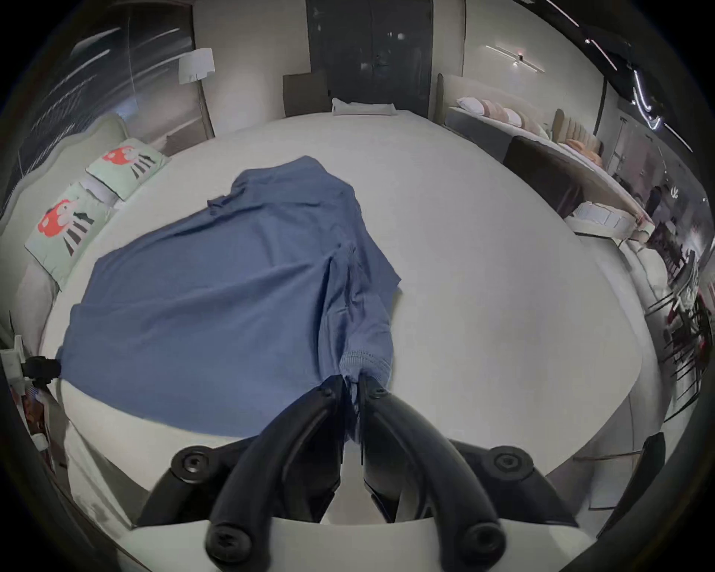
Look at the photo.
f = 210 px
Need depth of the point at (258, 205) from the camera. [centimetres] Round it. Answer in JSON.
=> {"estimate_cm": 28}
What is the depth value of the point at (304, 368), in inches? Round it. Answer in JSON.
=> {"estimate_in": 6}
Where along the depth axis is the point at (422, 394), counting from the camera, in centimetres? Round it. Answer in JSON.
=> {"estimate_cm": 14}
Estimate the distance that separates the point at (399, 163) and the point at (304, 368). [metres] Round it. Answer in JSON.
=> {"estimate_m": 0.41}
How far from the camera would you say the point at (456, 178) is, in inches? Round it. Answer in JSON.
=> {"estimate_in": 14}
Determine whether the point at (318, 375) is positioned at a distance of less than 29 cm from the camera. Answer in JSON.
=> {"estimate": true}
